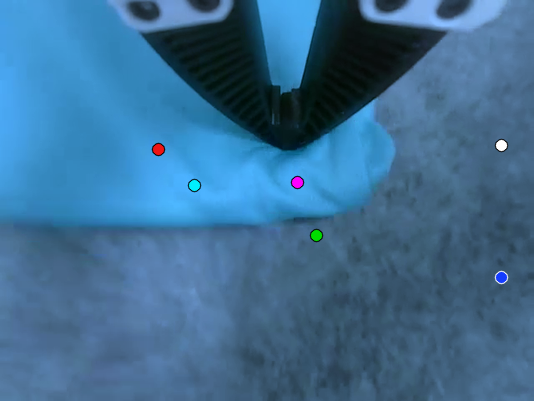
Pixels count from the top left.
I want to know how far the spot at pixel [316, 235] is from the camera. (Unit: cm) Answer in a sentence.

Seen from the camera, the spot at pixel [316, 235] lies at a depth of 12.2 cm.

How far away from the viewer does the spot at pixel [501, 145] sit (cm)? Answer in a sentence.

The distance between the lens and the spot at pixel [501, 145] is 13.4 cm.

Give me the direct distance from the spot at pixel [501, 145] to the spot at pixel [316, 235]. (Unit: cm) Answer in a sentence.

Going straight from the spot at pixel [501, 145] to the spot at pixel [316, 235] covers 7.5 cm.

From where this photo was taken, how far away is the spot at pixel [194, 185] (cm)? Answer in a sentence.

The picture puts the spot at pixel [194, 185] at a depth of 12.1 cm.

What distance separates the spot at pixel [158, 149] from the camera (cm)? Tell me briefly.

The spot at pixel [158, 149] sits 12.5 cm from the camera.

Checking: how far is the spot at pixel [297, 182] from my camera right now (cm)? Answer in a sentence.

The distance between the lens and the spot at pixel [297, 182] is 12.0 cm.

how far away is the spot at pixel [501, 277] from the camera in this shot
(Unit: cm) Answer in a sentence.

The distance from the camera to the spot at pixel [501, 277] is 11.5 cm.

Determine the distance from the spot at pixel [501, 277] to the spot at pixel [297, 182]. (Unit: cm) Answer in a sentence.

The distance of the spot at pixel [501, 277] from the spot at pixel [297, 182] is about 6.9 cm.

